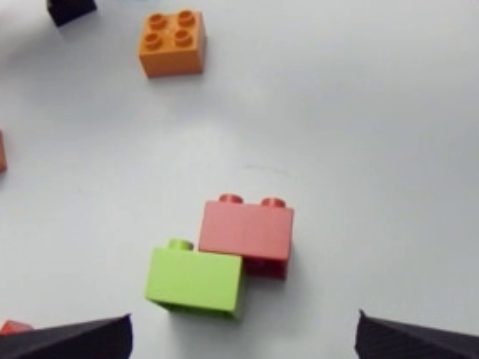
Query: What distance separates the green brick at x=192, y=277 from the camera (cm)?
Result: Approximately 13.0 cm.
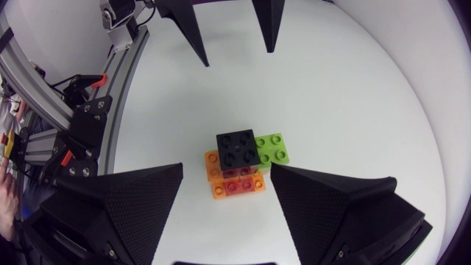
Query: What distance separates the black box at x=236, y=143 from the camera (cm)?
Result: Approximately 14.8 cm.
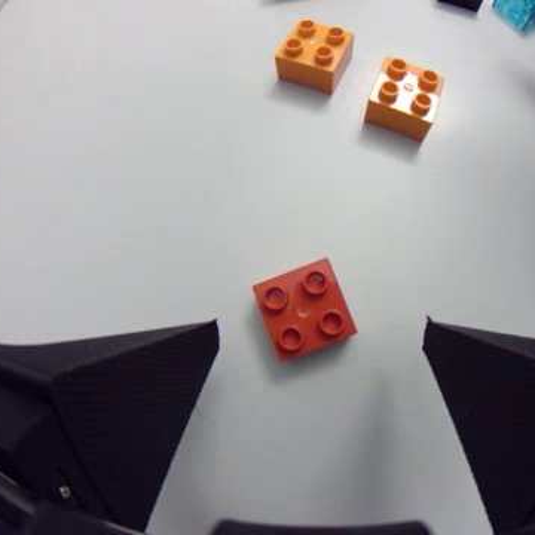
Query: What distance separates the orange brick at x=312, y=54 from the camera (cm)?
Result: Approximately 14.7 cm.
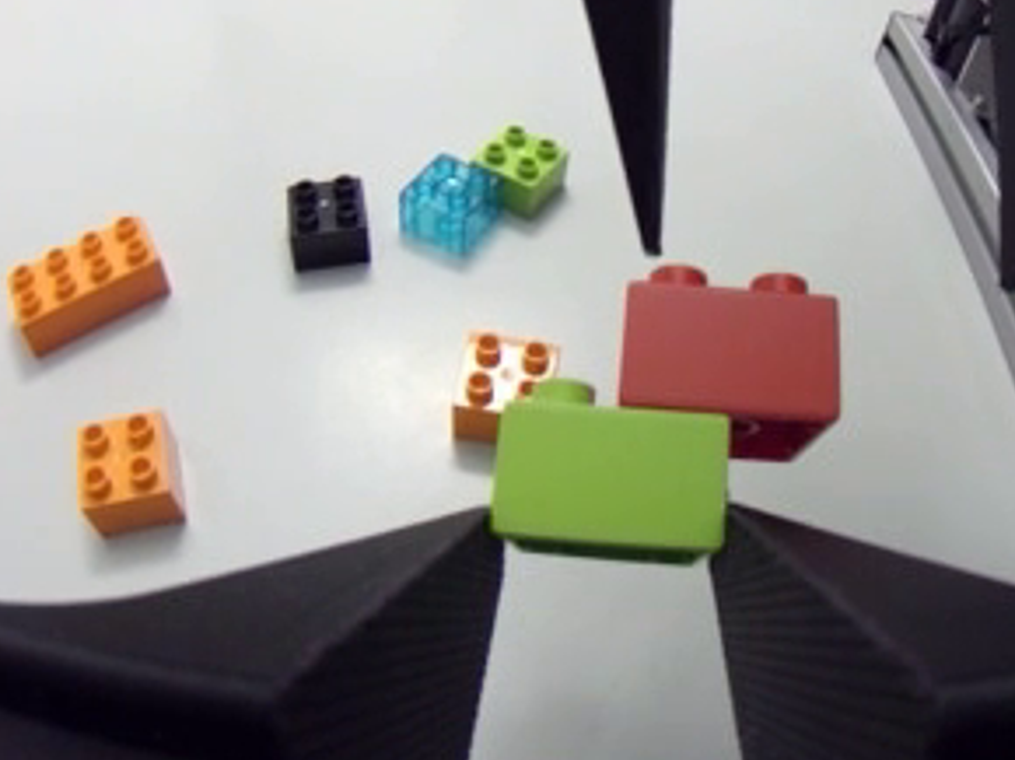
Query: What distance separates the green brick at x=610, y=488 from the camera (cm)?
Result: Approximately 10.8 cm.
